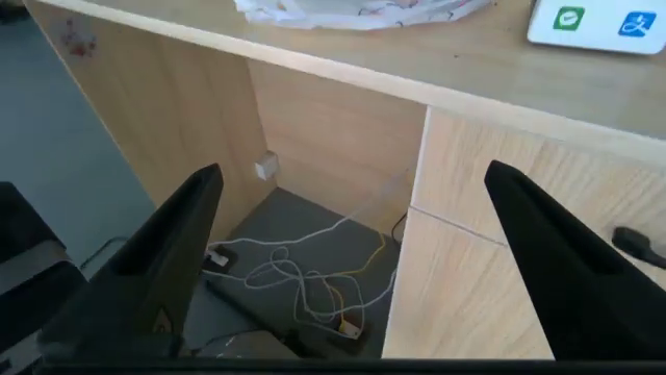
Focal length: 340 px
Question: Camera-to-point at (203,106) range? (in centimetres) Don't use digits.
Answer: one hundred three centimetres

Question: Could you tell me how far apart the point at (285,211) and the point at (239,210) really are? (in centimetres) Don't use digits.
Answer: eighteen centimetres

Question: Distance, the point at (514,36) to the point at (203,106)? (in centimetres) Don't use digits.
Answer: ninety-one centimetres

